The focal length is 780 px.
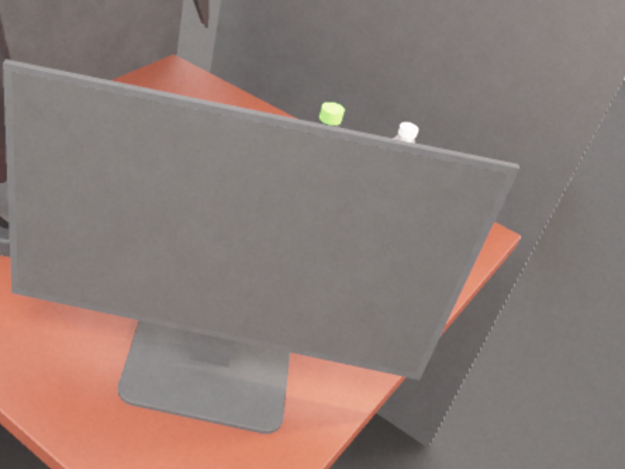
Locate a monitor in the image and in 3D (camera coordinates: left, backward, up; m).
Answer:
(237, 237), at (0.088, -0.901, -0.003)

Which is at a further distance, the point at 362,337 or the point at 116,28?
the point at 116,28

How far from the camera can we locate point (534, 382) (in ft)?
7.821

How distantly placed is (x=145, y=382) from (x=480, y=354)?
160.5 centimetres

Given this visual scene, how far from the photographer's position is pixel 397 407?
209.8 centimetres

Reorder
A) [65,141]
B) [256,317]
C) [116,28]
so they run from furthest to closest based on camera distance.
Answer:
[116,28] > [256,317] > [65,141]

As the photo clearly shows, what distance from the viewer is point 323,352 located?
3.313 ft

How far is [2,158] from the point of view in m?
1.035

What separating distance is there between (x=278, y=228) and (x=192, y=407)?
10.80 inches

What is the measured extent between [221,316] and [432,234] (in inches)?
11.23

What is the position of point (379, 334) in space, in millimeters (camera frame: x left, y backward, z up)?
(-82, -983, -124)

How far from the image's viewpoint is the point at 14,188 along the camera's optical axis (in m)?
0.875

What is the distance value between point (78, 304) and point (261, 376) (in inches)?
10.42

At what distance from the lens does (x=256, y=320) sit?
982 millimetres

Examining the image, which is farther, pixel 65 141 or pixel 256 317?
pixel 256 317

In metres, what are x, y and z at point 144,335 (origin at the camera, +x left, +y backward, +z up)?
(0.233, -1.062, -0.141)

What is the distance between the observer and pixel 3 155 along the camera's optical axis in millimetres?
1032

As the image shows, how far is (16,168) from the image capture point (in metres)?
0.857
